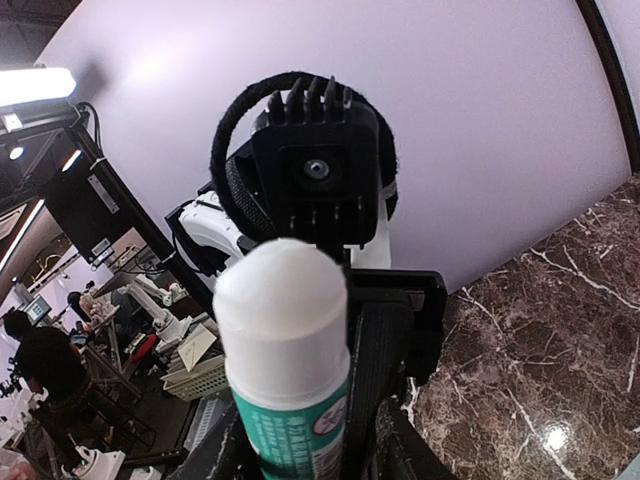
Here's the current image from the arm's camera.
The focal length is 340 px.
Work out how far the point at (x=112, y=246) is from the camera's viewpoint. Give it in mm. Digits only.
745
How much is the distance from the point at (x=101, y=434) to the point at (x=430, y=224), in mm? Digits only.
2832
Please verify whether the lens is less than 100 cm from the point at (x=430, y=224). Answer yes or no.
yes
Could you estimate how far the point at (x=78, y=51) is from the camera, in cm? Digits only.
51
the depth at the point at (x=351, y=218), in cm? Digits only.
11
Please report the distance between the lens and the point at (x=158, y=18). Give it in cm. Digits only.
49
